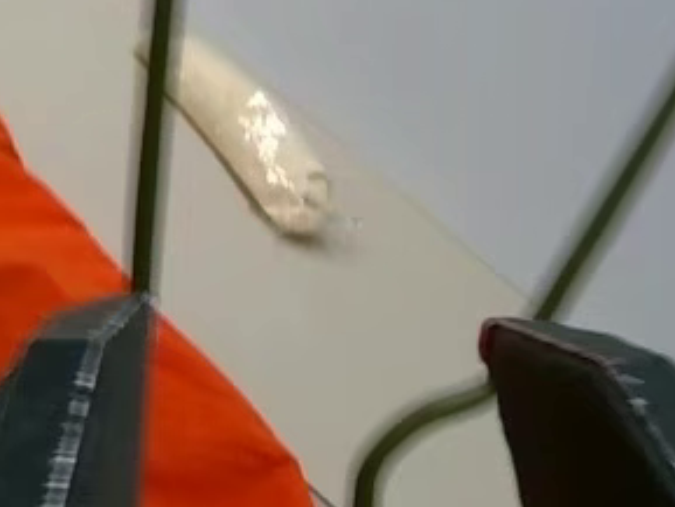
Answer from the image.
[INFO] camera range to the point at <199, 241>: 45.7 centimeters.
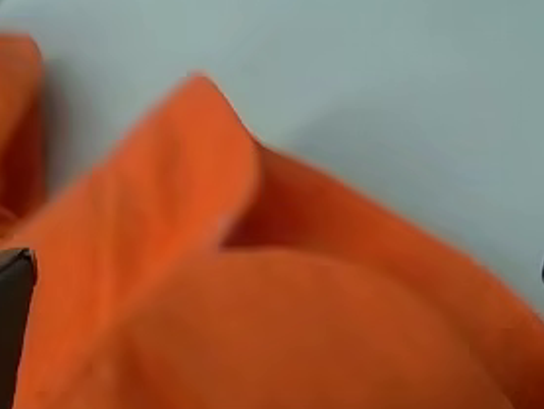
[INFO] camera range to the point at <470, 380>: 10.9 centimeters.
